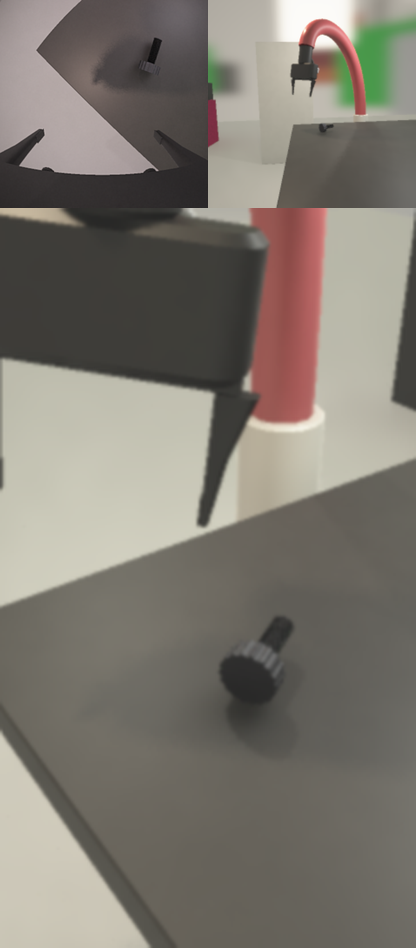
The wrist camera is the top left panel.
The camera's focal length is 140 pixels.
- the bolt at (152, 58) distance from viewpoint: 0.208m
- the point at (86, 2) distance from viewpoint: 0.205m
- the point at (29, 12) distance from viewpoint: 0.825m
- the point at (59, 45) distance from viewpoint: 0.235m
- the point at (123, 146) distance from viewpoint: 1.146m
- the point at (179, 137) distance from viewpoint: 0.280m
